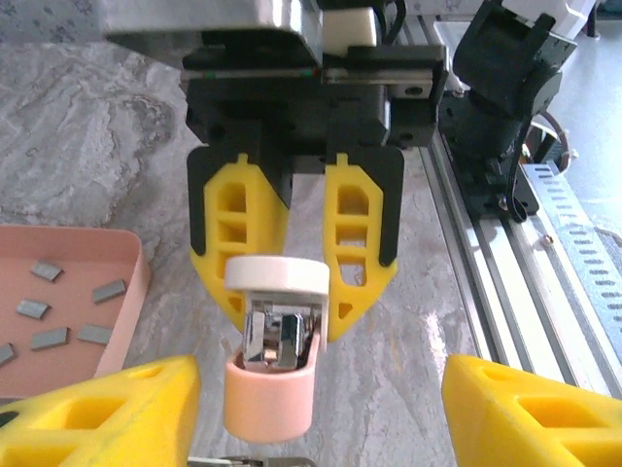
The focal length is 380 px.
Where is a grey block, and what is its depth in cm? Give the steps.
Position in the image: (54, 338)
Endpoints: (30, 343), (68, 334)
Size in pixels = sqrt((68 - 30)**2 + (343 - 334)**2) = 39 px
True size ~ 2.9 cm
Depth = focal length * true size / size in pixels = 380 * 2.9 / 39 = 28.3 cm
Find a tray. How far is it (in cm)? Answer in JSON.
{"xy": [95, 257], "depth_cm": 33.4}
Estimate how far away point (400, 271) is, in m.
0.34
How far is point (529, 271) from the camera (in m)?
0.34
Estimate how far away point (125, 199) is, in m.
0.39
